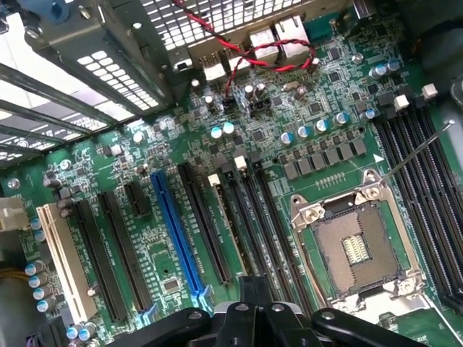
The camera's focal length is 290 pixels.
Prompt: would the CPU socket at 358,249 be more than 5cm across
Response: yes

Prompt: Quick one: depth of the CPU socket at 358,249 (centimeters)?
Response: 20.5

